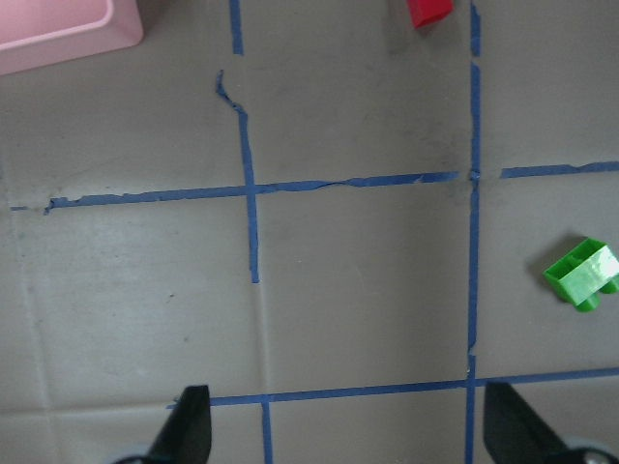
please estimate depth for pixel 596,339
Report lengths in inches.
Maybe 20.2 inches.
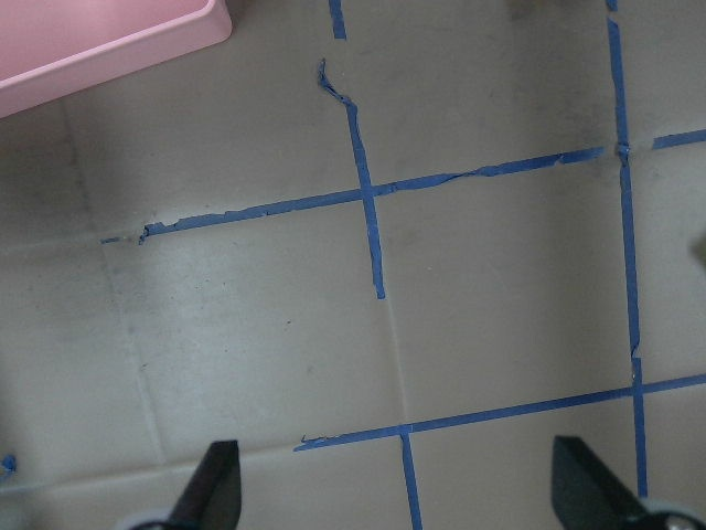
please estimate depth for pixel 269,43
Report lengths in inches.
Maybe 17.6 inches.
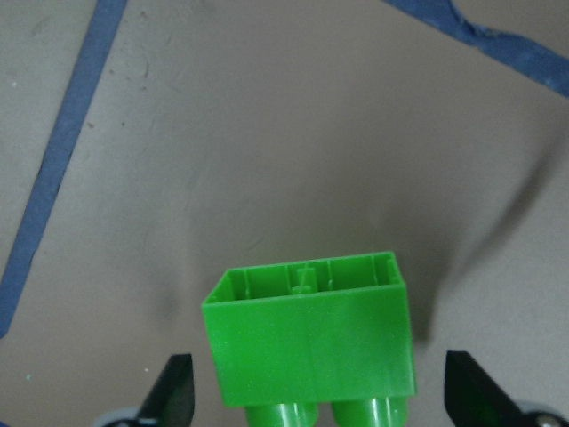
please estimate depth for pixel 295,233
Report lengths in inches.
Maybe 6.0 inches.
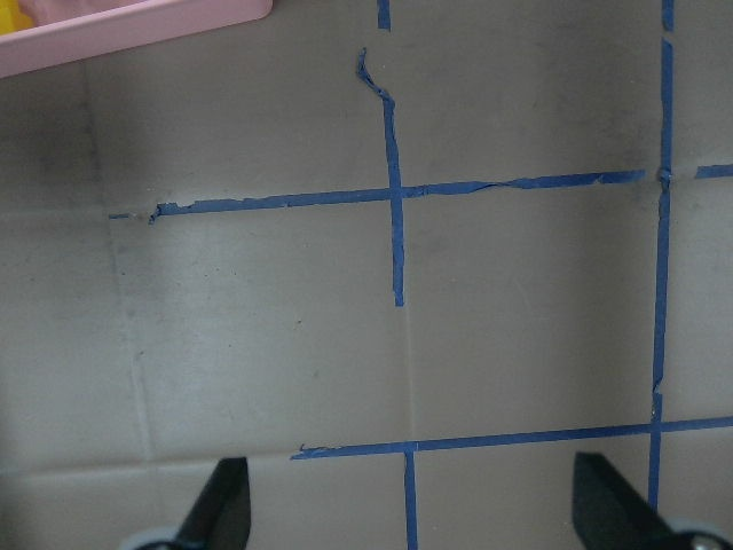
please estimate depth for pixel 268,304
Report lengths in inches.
Maybe 18.9 inches.
